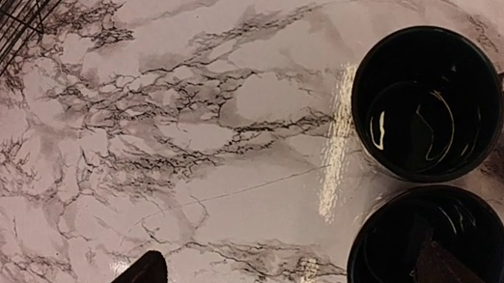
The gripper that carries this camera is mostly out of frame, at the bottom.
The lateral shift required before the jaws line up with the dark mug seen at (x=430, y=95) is 11.2 cm right.
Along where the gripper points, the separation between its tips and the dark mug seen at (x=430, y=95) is 15.8 cm.
